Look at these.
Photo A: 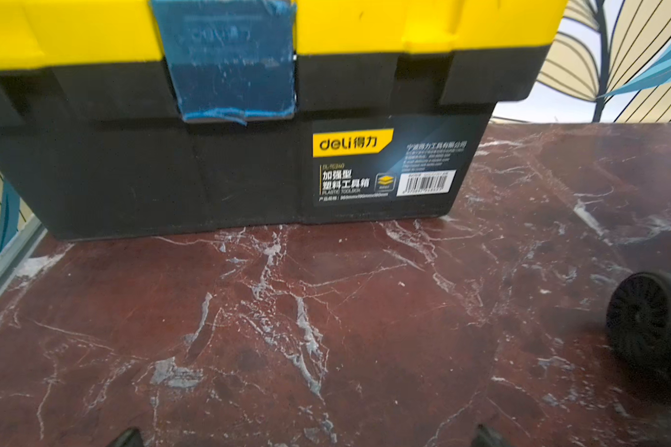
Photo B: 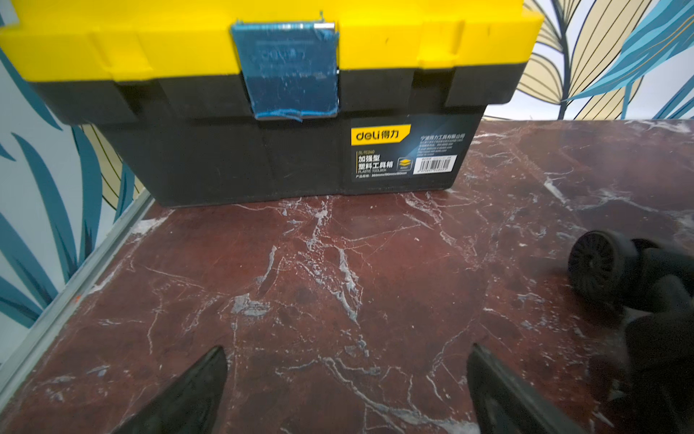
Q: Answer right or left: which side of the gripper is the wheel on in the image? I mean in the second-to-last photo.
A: right
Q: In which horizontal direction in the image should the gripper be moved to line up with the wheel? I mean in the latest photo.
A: right
